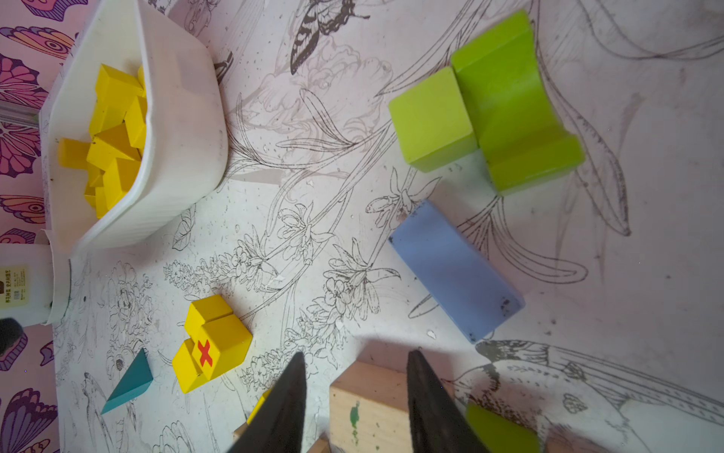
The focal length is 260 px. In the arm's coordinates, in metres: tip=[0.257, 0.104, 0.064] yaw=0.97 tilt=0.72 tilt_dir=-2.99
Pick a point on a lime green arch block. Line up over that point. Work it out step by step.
Lime green arch block: at (531, 151)
Where the gripper would land: (409, 321)
Offset right in the image ≈ 0.057 m
Offset up in the image ≈ 0.074 m
Image right, in the arm's axes = (cos(yaw), sin(yaw)) = (cos(0.97), sin(0.97)) = (0.565, 0.825)
Image up, in the arm's axes = (-sin(yaw), cos(yaw)) = (-0.825, 0.565)
Move = offset right * image right + offset up * image up = 0.057 * (0.565, 0.825) + 0.074 * (-0.825, 0.565) = (-0.029, 0.089) m
Goal = tip + move = (0.257, 0.104) + (-0.029, 0.089) = (0.228, 0.193) m
Length of the move = sqrt((-0.029)^2 + 0.089^2) = 0.094 m
Lined up already (within 0.02 m)? 0.094 >= 0.02, so no
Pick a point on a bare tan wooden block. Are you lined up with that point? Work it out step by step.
Bare tan wooden block: at (368, 393)
Where the gripper would land: (409, 321)
Offset right in the image ≈ -0.013 m
Offset up in the image ≈ -0.031 m
Image right, in the arm's axes = (cos(yaw), sin(yaw)) = (cos(0.97), sin(0.97)) = (0.565, 0.825)
Image up, in the arm's axes = (-sin(yaw), cos(yaw)) = (-0.825, 0.565)
Move = offset right * image right + offset up * image up = -0.013 * (0.565, 0.825) + (-0.031) * (-0.825, 0.565) = (0.018, -0.028) m
Goal = tip + move = (0.257, 0.104) + (0.018, -0.028) = (0.275, 0.076) m
Length of the move = sqrt(0.018^2 + (-0.028)^2) = 0.033 m
Lined up (within 0.02 m)? 0.033 >= 0.02, so no
